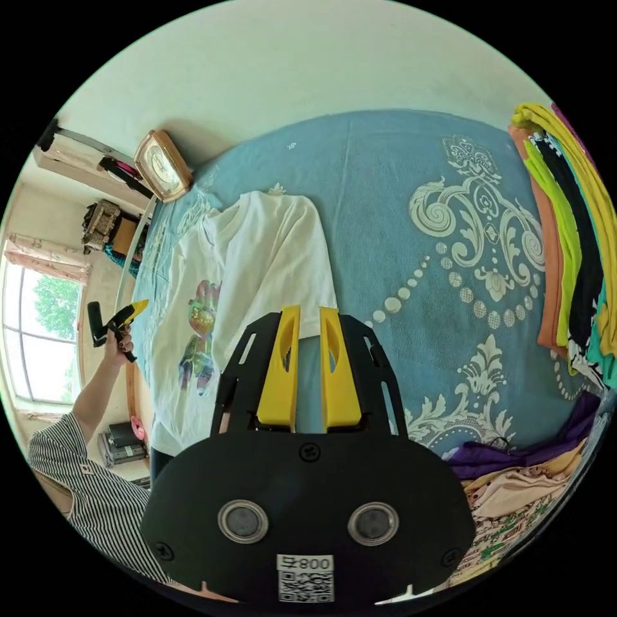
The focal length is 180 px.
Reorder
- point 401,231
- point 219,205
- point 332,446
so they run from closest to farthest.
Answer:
1. point 332,446
2. point 401,231
3. point 219,205

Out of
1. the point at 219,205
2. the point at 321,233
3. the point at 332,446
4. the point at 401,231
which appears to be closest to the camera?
the point at 332,446

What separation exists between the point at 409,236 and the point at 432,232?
0.151 ft

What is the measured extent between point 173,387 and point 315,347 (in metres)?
0.62

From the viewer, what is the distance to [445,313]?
0.24 m

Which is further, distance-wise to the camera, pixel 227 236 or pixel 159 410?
pixel 159 410

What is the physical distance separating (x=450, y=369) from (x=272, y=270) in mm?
397

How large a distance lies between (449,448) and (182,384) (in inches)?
29.84

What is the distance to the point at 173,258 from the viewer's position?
2.122 ft

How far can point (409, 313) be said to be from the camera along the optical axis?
26.8 centimetres

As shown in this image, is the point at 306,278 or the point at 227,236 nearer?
the point at 306,278

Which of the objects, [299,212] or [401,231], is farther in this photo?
[299,212]

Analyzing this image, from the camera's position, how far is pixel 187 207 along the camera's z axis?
0.73 metres

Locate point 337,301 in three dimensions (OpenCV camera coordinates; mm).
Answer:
(49, -25, 324)

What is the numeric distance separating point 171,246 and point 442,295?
1.08 meters

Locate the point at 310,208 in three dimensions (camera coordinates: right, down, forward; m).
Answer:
(0.001, -0.238, 0.365)

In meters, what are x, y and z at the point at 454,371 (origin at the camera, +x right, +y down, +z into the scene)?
(0.227, 0.089, 0.223)

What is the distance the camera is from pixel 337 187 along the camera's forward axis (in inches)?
13.83

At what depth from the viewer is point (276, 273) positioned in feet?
1.28

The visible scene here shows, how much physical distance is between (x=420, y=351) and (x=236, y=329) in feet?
1.31

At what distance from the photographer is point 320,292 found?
339 millimetres

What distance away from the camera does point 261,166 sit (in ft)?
1.58

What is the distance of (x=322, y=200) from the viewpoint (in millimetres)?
365
